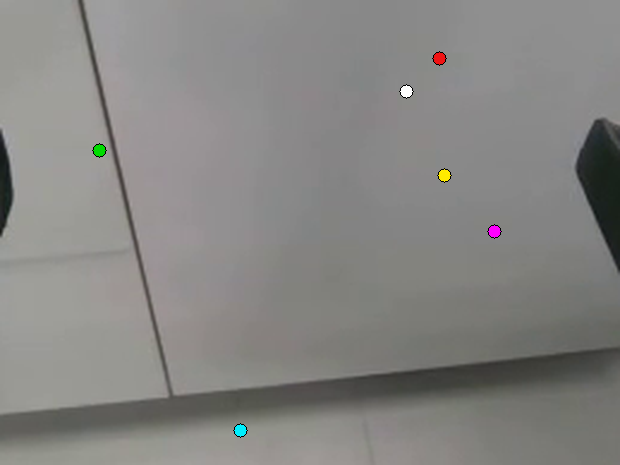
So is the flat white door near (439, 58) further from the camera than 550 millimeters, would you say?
No.
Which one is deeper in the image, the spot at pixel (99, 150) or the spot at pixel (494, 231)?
spot at pixel (494, 231)
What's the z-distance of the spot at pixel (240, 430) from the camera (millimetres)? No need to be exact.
760
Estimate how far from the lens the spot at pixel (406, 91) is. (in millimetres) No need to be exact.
419
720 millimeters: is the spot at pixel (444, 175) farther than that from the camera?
No.
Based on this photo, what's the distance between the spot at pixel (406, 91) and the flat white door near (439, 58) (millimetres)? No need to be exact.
26
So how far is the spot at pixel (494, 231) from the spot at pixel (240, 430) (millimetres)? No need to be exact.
346
